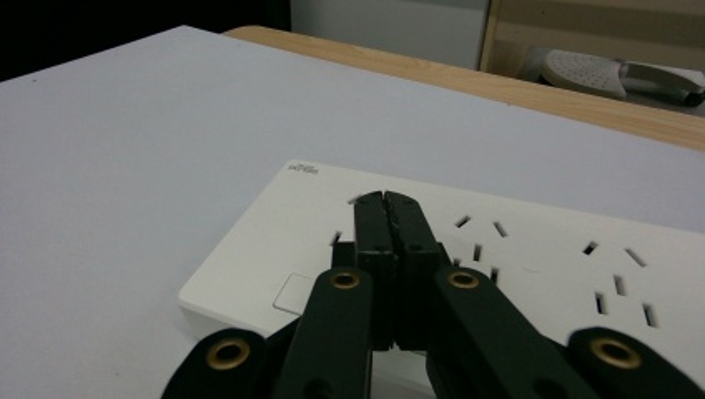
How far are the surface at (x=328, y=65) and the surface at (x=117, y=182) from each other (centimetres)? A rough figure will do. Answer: approx. 20 centimetres
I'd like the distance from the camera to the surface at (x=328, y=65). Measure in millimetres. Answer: approx. 327 millimetres
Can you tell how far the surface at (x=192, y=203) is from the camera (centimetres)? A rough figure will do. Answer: approx. 19 centimetres
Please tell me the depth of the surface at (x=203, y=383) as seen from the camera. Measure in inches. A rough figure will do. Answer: approx. 2 inches
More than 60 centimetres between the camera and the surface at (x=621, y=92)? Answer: yep
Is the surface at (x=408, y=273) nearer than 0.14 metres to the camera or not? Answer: yep
